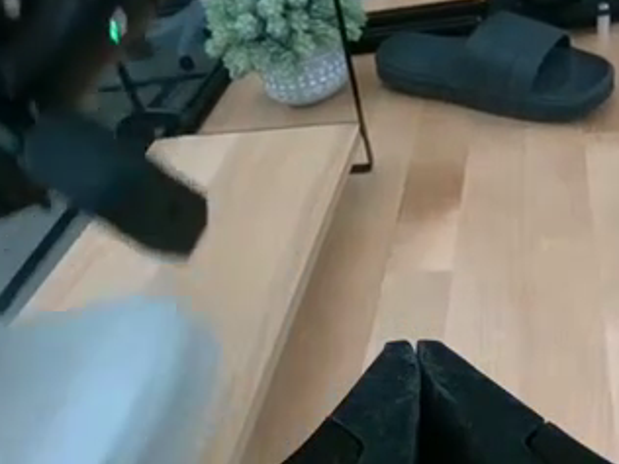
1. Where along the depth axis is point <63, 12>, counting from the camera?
About 226 mm.
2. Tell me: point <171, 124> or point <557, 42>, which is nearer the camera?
Point <557, 42>.
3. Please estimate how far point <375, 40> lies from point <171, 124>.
About 255 mm.
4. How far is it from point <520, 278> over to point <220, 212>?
About 220 mm.
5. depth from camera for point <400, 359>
About 93 mm.
